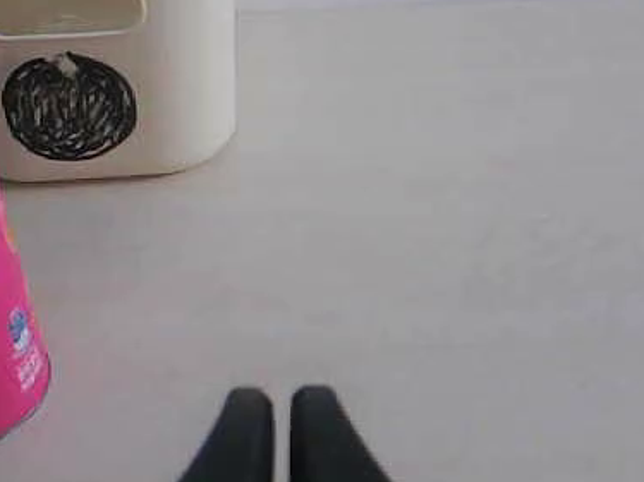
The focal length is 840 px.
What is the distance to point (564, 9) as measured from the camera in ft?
2.101

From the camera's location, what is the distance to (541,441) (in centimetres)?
32.5

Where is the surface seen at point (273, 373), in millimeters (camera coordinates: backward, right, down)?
(-352, -20, 55)

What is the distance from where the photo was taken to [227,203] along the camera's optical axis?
44.9 centimetres

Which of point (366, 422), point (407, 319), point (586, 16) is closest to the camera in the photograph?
point (366, 422)

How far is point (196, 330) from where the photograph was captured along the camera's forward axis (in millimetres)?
374

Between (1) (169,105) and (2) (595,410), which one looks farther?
(1) (169,105)

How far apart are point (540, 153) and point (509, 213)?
0.204 ft

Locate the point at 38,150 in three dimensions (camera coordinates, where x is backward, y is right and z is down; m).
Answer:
(-0.446, -0.151, -0.049)

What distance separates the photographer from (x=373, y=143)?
0.496 meters

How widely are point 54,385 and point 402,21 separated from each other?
39.7 centimetres

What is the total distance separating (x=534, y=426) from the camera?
331 mm

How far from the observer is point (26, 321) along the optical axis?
0.321 m

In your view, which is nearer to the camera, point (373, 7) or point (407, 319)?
point (407, 319)

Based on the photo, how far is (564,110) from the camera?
1.709 ft

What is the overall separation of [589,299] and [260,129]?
0.221 m

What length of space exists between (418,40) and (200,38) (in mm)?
226
